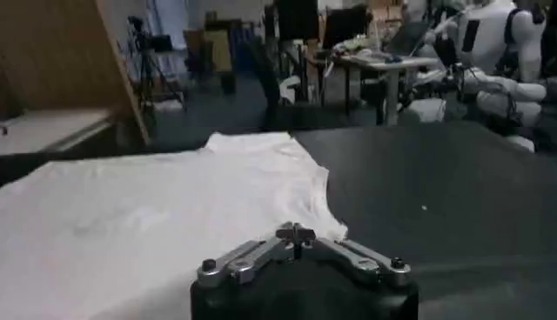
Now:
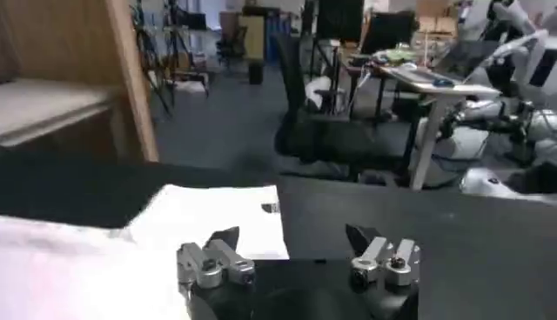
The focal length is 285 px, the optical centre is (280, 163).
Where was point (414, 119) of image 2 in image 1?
[379, 101]
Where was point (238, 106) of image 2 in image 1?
[218, 116]
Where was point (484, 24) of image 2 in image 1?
[424, 7]
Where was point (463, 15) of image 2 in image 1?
[405, 1]
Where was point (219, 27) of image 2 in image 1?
[185, 45]
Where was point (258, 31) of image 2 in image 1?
[224, 44]
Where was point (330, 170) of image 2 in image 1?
hidden
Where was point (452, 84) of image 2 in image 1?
[400, 60]
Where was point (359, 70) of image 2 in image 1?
[323, 62]
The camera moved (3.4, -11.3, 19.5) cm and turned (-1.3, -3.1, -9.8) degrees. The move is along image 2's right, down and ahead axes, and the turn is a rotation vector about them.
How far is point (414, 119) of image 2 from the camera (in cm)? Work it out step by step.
In image 1: (379, 101)
Lens distortion: small
Without the rotation = (379, 101) rotated by (1.3, 3.1, 9.8) degrees = (407, 112)
Shift in x = 407 - 414 = -7 px, too small to triangulate
Estimated depth: about 228.3 cm
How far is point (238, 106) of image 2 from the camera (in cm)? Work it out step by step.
In image 1: (218, 116)
Lens distortion: small
Without the rotation = (218, 116) rotated by (1.3, 3.1, 9.8) degrees = (243, 101)
Shift in x = 243 - 238 = 5 px, too small to triangulate
Estimated depth: about 393.1 cm
